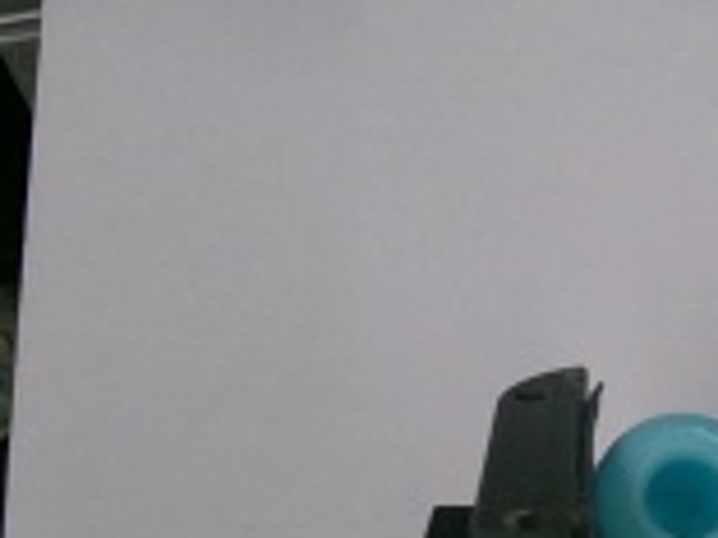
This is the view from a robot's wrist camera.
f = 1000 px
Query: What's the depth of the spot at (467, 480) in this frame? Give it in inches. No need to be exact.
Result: About 7 in.
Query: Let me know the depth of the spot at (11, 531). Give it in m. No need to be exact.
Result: About 0.20 m.
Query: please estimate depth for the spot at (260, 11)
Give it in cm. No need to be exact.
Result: About 25 cm.
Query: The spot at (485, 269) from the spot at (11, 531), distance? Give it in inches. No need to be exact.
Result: About 4 in.
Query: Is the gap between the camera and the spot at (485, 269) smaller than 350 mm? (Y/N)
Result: Y.
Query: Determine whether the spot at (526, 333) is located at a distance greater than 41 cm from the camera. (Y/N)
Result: N.
